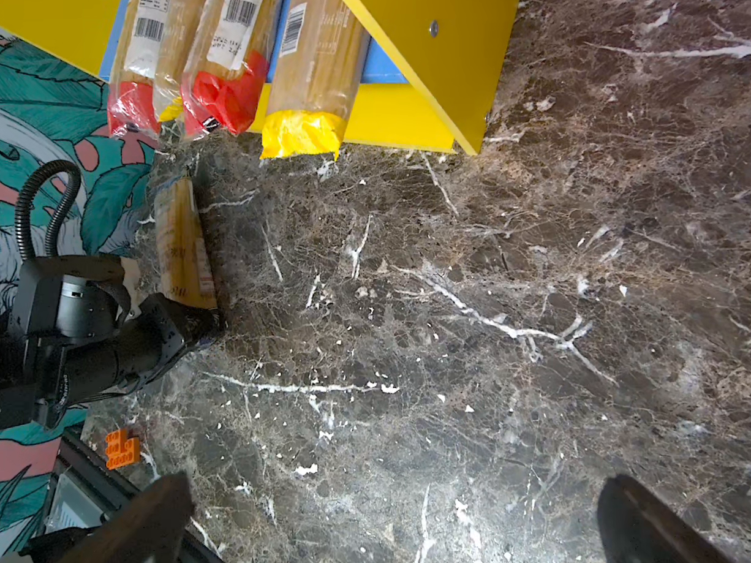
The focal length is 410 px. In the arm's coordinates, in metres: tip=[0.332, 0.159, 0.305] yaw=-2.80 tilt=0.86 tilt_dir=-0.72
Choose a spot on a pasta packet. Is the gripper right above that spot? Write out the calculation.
Pasta packet: at (324, 38)
Spot straight below the gripper: (566, 411)
Error right in the picture ≈ -0.120 m
Error up in the picture ≈ 0.251 m
Picture right, in the arm's axes = (cos(yaw), sin(yaw)) = (cos(-2.80), sin(-2.80)) = (-0.942, -0.335)
Picture up, in the arm's axes = (-sin(yaw), cos(yaw)) = (0.335, -0.942)
Move = error right * picture right + error up * picture up = -0.120 * (-0.942, -0.335) + 0.251 * (0.335, -0.942) = (0.197, -0.196) m
Goal = tip + move = (0.332, 0.159) + (0.197, -0.196) = (0.529, -0.037) m
Length of the move = sqrt(0.197^2 + (-0.196)^2) = 0.278 m
Lined up (within 0.02 m)? 0.278 >= 0.02, so no
